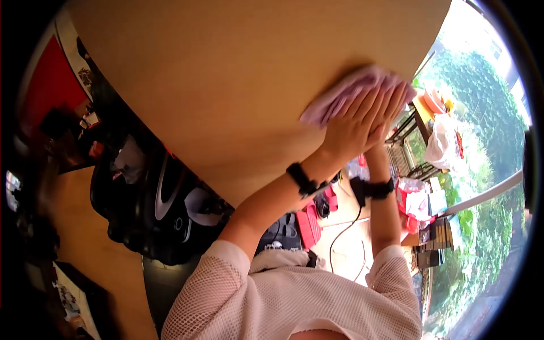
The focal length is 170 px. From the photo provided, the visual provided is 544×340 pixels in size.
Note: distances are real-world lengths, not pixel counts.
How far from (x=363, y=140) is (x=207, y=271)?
32.0 cm

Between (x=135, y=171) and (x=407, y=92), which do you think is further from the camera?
(x=135, y=171)

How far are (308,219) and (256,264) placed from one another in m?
0.991

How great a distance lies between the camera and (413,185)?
1.152 meters

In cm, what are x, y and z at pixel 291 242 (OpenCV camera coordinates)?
(16.0, 57.4, 130.2)

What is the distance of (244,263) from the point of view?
236 millimetres

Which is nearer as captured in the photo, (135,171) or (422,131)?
(135,171)

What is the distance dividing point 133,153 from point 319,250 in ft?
5.148

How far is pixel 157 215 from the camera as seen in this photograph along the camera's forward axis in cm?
85.8

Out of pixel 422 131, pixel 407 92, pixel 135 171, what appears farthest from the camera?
pixel 422 131

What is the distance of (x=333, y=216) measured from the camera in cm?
138.4

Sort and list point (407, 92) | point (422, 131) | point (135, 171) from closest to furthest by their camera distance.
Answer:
point (407, 92), point (135, 171), point (422, 131)

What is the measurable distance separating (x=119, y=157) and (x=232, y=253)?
1045mm

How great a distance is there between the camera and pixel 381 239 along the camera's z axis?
0.300 m

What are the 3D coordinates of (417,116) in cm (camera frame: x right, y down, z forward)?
(117.6, -43.7, 98.1)

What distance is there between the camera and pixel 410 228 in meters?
1.027

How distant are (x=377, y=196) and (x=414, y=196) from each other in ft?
3.759

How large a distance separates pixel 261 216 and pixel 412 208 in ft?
4.586

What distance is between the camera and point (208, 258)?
0.221 m

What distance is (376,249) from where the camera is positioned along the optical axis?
306mm

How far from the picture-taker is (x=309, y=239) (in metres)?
1.315

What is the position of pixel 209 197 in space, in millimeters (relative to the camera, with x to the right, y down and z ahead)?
(-512, 221, 1362)
